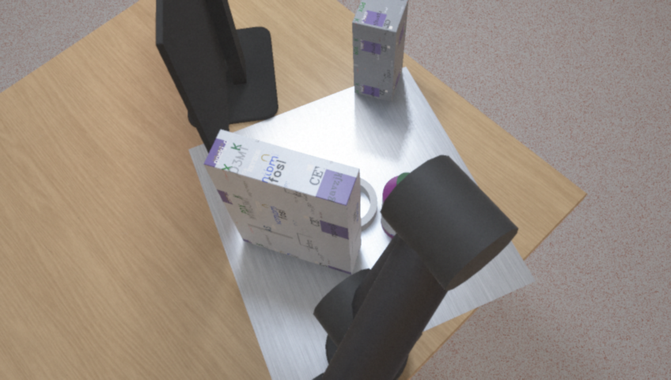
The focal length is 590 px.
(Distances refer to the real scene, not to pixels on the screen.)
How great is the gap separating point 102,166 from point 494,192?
70.0 centimetres

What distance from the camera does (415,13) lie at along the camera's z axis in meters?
2.272

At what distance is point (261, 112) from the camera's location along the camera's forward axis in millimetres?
1089

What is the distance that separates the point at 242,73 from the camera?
3.582 feet

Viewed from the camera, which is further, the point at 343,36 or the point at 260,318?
the point at 343,36

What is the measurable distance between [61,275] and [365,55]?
62.8 cm

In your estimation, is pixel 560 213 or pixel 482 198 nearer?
pixel 482 198

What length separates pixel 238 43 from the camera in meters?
1.072

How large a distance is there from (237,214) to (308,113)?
0.298m

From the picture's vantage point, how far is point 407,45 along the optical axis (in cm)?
220.6

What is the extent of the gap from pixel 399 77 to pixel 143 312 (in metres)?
0.620

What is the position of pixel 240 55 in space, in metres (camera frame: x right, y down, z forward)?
(-0.174, -0.246, 1.071)

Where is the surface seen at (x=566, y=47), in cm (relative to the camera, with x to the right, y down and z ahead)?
(85.4, -52.7, 216.9)

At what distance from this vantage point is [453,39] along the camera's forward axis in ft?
7.249

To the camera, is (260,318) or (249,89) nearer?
(260,318)

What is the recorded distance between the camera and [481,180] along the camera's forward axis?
1018 mm

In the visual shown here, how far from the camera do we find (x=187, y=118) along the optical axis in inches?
43.03
